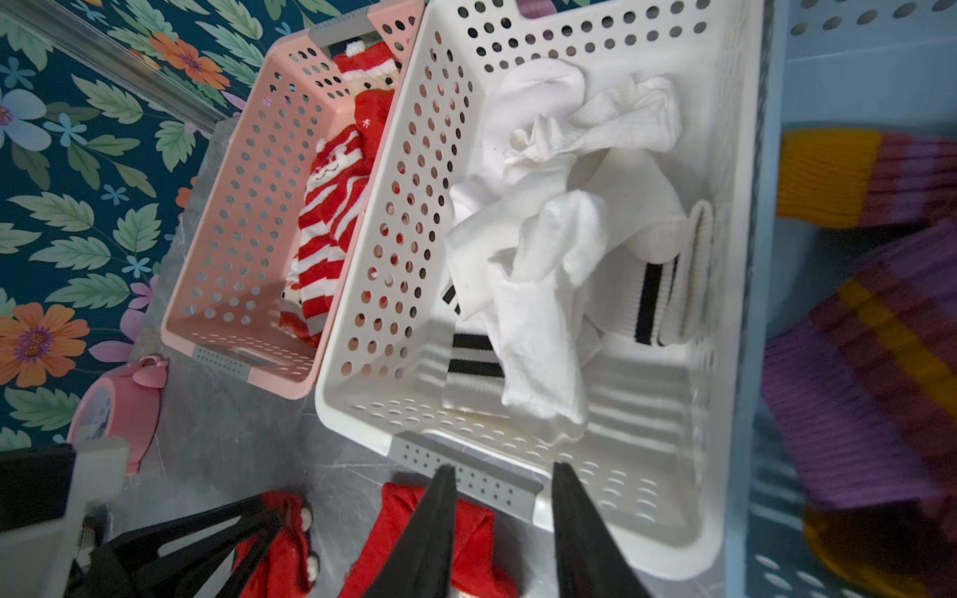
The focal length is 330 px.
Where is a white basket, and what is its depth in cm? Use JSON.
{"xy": [649, 457], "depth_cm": 19.4}
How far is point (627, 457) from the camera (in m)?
0.198
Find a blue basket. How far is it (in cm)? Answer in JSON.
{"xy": [859, 61], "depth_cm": 19.8}
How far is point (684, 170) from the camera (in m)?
0.222
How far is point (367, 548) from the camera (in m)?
0.251
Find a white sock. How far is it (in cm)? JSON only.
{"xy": [629, 117], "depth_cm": 21.4}
